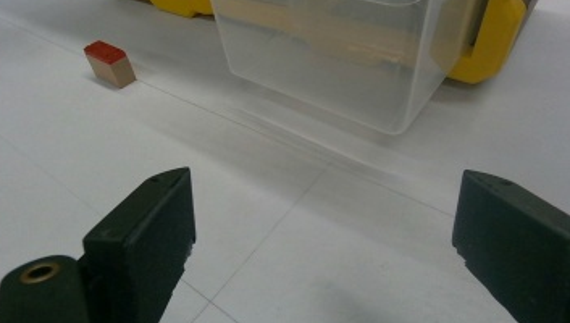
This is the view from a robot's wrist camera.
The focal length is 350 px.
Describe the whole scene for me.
Two dark gripper fingers are open over a pale surface marked with thin straight lines. A small wooden block with a red top sits at the upper left. A translucent plastic bin with yellow parts beside it is at the top of the view.

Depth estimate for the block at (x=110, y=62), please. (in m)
~0.252 m.

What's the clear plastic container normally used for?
It's normally used for storing or holding items.

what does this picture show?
An open dark gripper facing a pale surface with a small red-topped wooden block and a translucent plastic bin on it.

